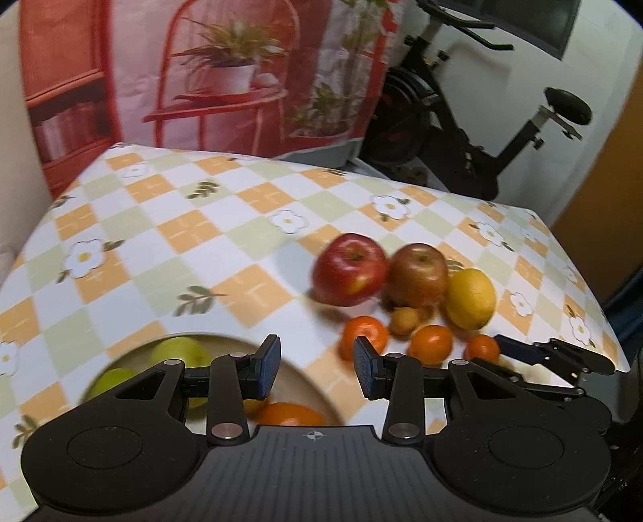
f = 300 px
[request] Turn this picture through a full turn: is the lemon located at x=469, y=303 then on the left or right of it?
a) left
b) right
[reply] b
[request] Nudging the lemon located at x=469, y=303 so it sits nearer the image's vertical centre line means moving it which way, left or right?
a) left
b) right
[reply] a
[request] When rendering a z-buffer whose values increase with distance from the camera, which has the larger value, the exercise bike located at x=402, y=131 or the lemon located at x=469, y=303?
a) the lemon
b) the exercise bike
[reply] b
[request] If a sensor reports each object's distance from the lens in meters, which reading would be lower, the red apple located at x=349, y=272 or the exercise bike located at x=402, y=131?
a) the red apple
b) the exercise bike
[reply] a
